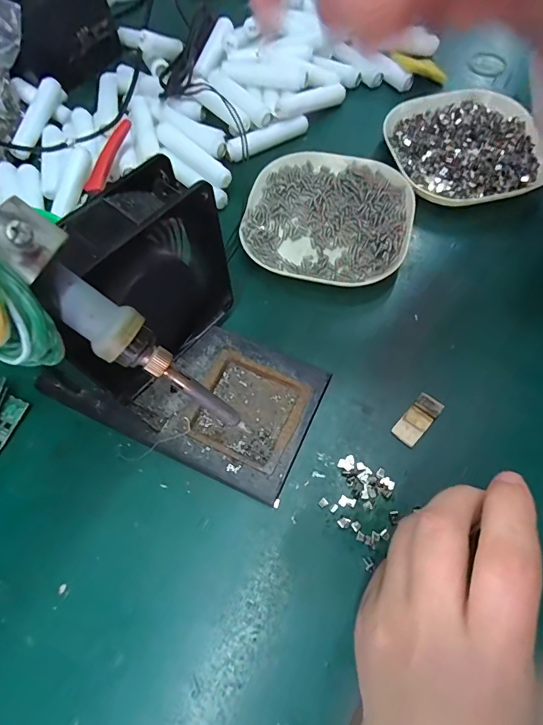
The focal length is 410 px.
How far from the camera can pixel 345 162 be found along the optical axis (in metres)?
0.38

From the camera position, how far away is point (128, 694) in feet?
0.76

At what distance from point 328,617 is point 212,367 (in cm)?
17.8

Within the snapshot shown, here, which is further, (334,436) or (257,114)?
(257,114)

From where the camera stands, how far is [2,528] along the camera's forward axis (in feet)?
0.90

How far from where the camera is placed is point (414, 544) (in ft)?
0.56

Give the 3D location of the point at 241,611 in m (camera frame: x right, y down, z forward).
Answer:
(-0.018, 0.151, 0.247)

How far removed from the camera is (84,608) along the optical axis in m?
0.25

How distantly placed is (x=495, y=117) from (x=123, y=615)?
523 millimetres

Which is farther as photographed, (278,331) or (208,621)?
(278,331)

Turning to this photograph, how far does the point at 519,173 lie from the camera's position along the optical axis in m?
0.37

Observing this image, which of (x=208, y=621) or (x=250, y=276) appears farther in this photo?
(x=250, y=276)

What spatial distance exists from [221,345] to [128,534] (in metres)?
0.14

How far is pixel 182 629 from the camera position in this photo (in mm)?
244

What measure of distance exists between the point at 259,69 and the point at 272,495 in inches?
16.67

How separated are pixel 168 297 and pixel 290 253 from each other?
13.2 cm

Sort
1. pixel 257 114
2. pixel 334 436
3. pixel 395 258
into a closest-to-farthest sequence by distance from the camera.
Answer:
pixel 334 436 → pixel 395 258 → pixel 257 114

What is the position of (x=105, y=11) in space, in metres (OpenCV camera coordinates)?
(-0.184, -0.389, 0.452)

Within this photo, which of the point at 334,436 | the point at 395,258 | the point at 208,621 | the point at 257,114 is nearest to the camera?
the point at 208,621

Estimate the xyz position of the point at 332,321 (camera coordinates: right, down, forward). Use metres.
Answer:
(0.050, -0.034, 0.335)

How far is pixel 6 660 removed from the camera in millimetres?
241

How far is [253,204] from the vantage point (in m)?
0.36

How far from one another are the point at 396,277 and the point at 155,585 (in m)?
0.29
